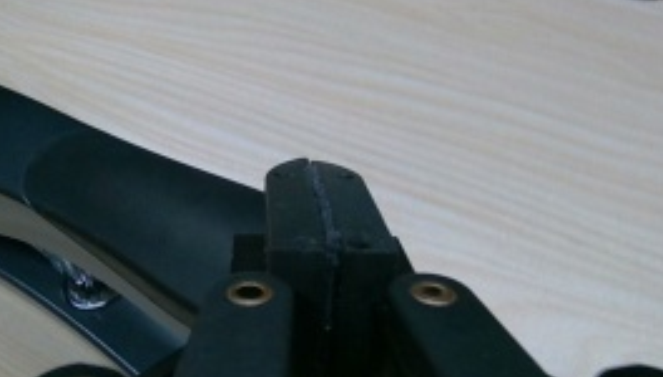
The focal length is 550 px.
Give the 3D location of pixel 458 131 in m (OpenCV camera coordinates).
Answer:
(0.058, -0.027, 0.265)

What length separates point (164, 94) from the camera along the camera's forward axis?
26.8cm

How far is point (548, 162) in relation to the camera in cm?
25.7

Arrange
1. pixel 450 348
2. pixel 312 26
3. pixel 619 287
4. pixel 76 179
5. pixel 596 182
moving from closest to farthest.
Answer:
pixel 450 348 < pixel 76 179 < pixel 619 287 < pixel 596 182 < pixel 312 26

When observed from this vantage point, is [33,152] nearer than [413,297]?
No

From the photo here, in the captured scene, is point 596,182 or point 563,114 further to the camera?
point 563,114

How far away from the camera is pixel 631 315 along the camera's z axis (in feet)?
0.70

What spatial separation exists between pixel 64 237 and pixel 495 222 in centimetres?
16.8

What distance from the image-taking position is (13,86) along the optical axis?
0.869 feet

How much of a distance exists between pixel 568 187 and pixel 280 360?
21.7 centimetres

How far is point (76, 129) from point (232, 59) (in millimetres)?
144

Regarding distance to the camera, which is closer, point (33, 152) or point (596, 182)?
point (33, 152)

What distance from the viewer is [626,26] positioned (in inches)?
12.77

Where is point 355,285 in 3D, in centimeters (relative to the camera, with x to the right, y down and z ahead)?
(0.3, 1.4, 8.3)

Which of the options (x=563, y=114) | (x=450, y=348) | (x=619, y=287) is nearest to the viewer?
(x=450, y=348)

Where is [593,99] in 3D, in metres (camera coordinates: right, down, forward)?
(0.127, -0.044, 0.285)

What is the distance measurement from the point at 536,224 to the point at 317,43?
14.5cm

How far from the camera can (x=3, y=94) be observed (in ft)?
0.54

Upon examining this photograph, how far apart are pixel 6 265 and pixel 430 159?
0.18 meters

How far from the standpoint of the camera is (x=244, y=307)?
0.231 ft

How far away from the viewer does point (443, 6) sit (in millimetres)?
327

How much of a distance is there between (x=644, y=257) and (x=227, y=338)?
212mm

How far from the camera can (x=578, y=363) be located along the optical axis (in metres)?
0.20
